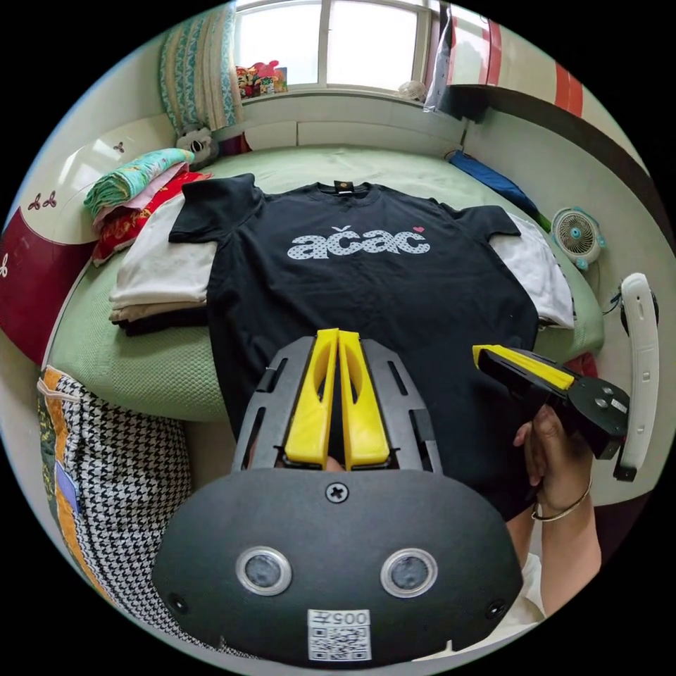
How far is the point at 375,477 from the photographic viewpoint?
0.050 m

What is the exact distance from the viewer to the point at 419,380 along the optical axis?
249 mm

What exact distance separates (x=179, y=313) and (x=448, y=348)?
1.417 ft

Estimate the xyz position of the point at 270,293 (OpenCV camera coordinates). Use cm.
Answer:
(-11.1, -7.8, 29.7)

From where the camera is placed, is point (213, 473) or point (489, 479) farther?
point (213, 473)

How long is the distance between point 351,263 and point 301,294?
0.111 m

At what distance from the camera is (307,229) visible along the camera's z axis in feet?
1.262

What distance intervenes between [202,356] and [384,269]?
336mm

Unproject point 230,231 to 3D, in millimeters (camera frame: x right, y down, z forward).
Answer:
(-199, -202, 296)

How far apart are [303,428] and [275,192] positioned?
26.41 inches

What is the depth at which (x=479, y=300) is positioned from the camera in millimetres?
303

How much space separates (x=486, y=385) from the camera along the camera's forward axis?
0.236 m

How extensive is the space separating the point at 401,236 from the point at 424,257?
7.4cm

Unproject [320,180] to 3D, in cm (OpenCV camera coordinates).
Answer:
(-6.9, -55.5, 54.7)

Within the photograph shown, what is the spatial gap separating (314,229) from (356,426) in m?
0.422

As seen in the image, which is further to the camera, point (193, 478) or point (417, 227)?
point (193, 478)

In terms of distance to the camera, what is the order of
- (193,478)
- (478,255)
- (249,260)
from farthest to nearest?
(193,478)
(478,255)
(249,260)

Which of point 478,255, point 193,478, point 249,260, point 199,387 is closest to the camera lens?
point 199,387

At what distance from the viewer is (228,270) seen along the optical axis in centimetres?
27.9

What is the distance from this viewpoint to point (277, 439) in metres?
0.065

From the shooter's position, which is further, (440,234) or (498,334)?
(440,234)

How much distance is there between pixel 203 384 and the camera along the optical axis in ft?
0.844

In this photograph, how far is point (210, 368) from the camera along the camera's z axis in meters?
0.263
